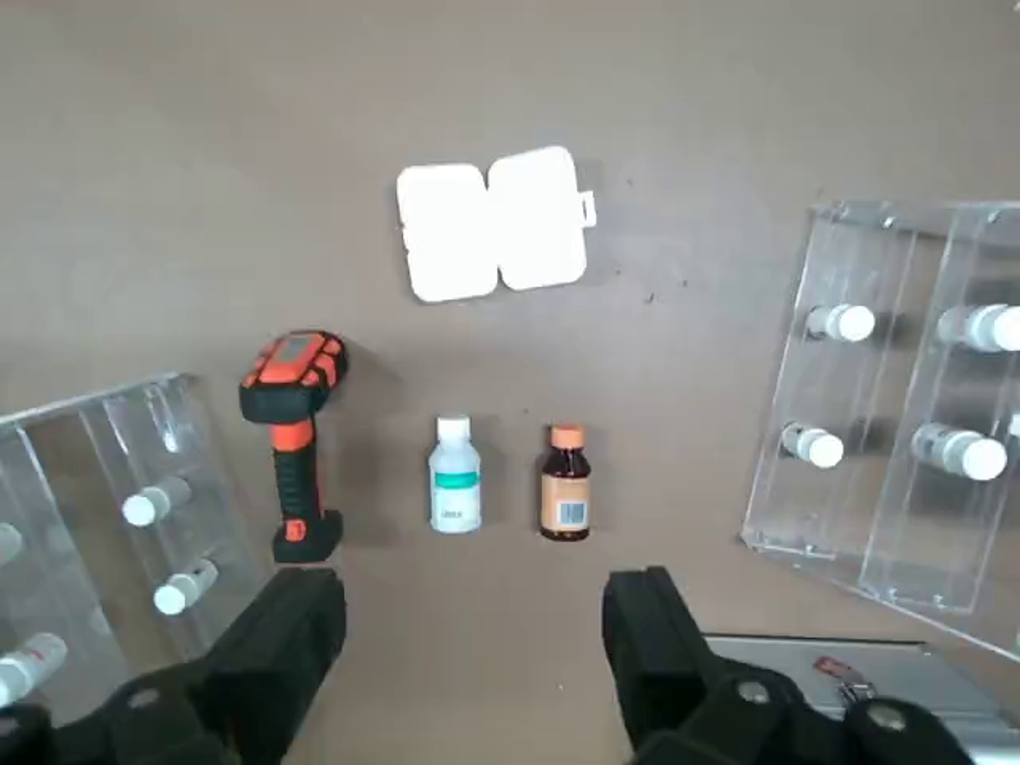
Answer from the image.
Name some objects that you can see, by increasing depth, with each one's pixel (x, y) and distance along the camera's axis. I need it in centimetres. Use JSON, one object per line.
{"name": "white capped vial", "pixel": [987, 327], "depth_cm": 43.3}
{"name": "white bottle", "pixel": [977, 456], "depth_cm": 43.5}
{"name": "red black power drill", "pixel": [294, 375], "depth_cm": 47.7}
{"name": "white capped vial", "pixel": [11, 542], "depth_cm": 49.7}
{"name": "clear acrylic rack", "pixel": [72, 568], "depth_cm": 50.2}
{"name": "white capped vial", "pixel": [842, 322], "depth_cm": 50.3}
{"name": "white capped vial", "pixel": [816, 447], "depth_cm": 51.3}
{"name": "white capped vial", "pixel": [150, 504], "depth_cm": 52.4}
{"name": "silver metal box", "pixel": [831, 674], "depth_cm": 53.1}
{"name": "white bottle", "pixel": [455, 464], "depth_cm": 53.4}
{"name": "brown bottle", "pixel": [564, 504], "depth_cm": 53.5}
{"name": "white capped vial", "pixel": [180, 592], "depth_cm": 53.8}
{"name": "clear acrylic rack", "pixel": [885, 470], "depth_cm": 56.7}

